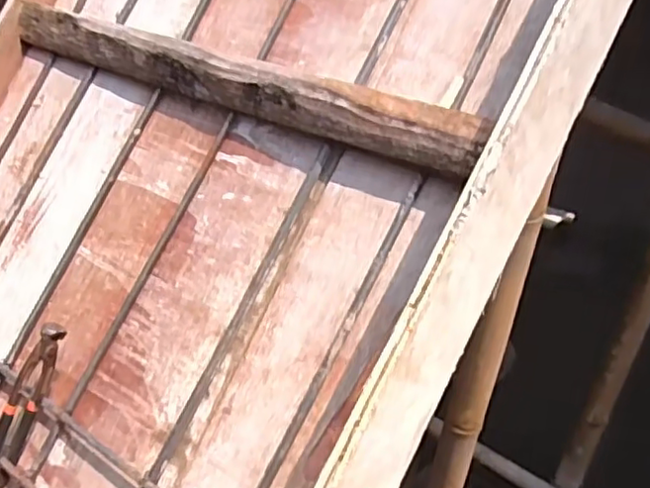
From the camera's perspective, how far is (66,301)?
83.1 centimetres

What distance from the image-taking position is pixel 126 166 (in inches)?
34.03

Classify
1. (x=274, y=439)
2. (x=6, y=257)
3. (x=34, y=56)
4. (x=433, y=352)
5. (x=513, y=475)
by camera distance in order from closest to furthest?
(x=433, y=352), (x=274, y=439), (x=6, y=257), (x=34, y=56), (x=513, y=475)

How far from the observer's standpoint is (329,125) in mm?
694

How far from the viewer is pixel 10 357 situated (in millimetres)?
818

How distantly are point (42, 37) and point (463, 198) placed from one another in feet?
2.610

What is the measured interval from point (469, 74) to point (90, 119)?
550mm

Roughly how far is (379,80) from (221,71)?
193 millimetres

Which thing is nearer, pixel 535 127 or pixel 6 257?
pixel 535 127

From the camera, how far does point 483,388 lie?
4.127 feet

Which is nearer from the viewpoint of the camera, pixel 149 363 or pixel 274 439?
pixel 274 439

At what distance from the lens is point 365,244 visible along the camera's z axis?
2.230 feet

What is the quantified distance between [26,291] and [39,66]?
0.400 metres

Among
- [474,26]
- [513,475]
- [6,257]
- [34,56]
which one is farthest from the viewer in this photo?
[513,475]

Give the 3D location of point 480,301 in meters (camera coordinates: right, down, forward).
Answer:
(0.149, 0.056, 0.624)

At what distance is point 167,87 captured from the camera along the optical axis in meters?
0.852

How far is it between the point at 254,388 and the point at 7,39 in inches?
29.13

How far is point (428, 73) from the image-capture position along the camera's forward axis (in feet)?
2.369

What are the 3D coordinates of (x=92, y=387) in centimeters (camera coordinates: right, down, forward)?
(-28.2, 17.4, 75.5)

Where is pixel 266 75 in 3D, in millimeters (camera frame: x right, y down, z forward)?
(-68, -193, 741)

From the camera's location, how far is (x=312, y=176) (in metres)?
0.730

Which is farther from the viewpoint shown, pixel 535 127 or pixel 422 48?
pixel 422 48

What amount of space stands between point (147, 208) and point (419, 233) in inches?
14.44
